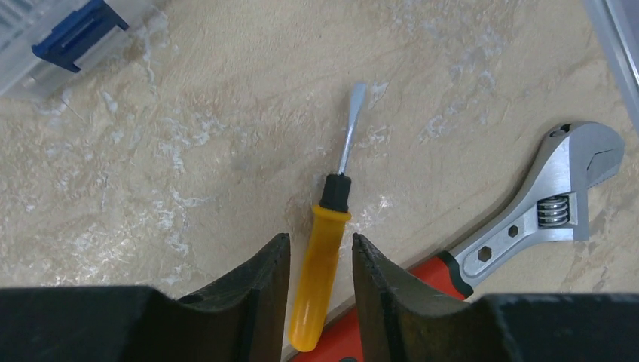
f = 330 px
**Question:** What's the depth of the surface at (79, 259) in this frame?
**Answer:** 14.7 centimeters

**Question:** What's the depth of the surface at (446, 242) in this frame?
**Answer:** 18.5 centimeters

**Question:** What's the depth of the surface at (119, 204) in this frame?
**Answer:** 14.7 centimeters

**Question:** What's the depth of the surface at (163, 38) in this frame?
**Answer:** 14.3 centimeters

**Question:** What's the depth of the surface at (444, 187) in this frame?
**Answer:** 18.0 centimeters

**Question:** What's the depth of the surface at (241, 147) in this frame?
**Answer:** 15.5 centimeters

